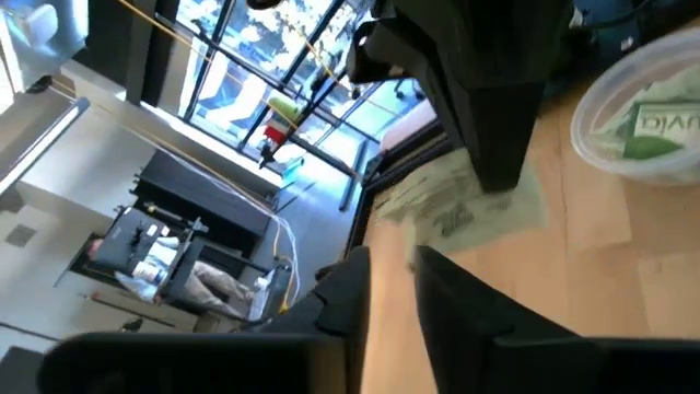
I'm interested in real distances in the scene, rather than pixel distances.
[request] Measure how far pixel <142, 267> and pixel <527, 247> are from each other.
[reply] 292.3 cm
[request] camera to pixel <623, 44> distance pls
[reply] 30.9 cm
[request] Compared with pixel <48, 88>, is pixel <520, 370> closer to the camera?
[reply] Yes
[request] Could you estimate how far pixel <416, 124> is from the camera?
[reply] 59.9 cm
